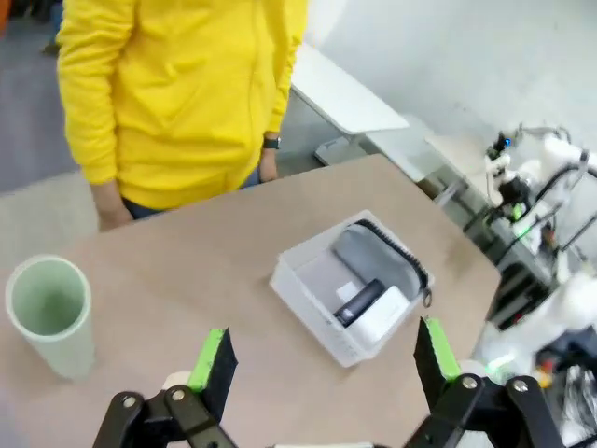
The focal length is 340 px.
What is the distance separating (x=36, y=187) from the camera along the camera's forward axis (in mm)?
1408

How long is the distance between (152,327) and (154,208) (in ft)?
0.97

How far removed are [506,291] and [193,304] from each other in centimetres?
213.8

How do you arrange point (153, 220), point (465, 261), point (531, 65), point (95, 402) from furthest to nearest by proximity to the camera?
point (531, 65), point (465, 261), point (153, 220), point (95, 402)

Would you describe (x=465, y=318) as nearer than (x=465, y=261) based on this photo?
Yes

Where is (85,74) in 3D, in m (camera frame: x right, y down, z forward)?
(-0.320, -0.242, 0.375)

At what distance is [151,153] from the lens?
541 millimetres

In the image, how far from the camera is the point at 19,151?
1.46m

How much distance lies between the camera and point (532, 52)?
232.3 cm

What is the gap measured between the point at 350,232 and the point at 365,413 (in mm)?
338

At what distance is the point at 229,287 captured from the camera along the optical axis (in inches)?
21.12

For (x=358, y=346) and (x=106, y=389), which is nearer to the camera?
(x=106, y=389)

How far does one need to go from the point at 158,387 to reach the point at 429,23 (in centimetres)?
344.5

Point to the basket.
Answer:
[308, 281]

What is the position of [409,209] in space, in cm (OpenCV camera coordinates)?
(30.6, -9.2, 96.0)

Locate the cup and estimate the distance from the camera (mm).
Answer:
(51,313), 315 mm

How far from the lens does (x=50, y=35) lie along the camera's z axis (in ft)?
7.22

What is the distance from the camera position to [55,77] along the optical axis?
196.0 centimetres

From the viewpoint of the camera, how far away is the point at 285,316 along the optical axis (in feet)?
1.80
